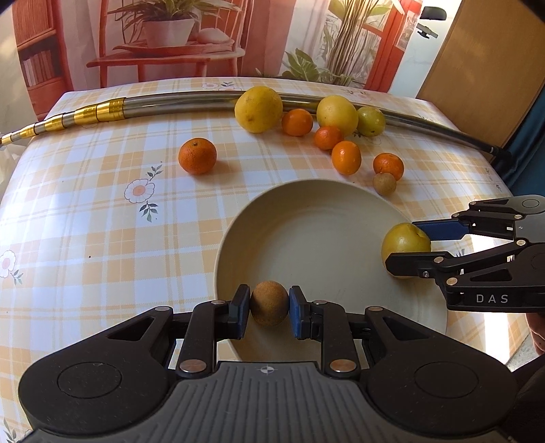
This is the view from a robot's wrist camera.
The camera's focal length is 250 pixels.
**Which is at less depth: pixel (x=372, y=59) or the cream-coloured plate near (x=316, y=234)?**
Looks like the cream-coloured plate near (x=316, y=234).

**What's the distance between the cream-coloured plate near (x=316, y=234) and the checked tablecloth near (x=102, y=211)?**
Best guess: 19.9 centimetres.

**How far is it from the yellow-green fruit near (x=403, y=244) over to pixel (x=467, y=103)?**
I'd say 65.2 centimetres.

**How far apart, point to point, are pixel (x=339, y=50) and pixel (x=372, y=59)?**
Roughly 11.5 centimetres in a straight line.

